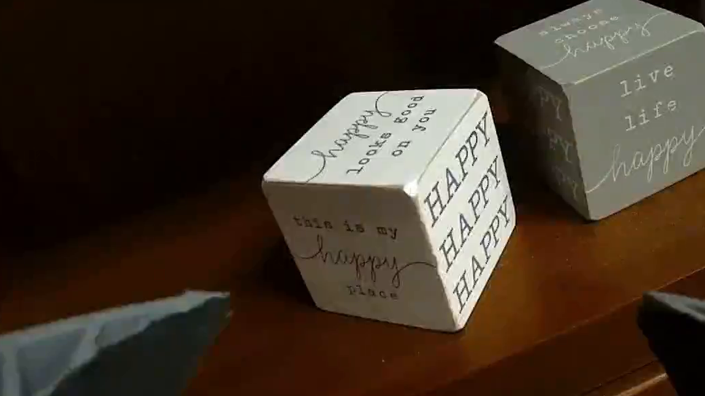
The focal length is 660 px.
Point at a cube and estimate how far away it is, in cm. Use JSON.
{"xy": [391, 200], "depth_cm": 24.9}
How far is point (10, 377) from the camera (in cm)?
7.6
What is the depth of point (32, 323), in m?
0.36
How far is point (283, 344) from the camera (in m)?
0.30
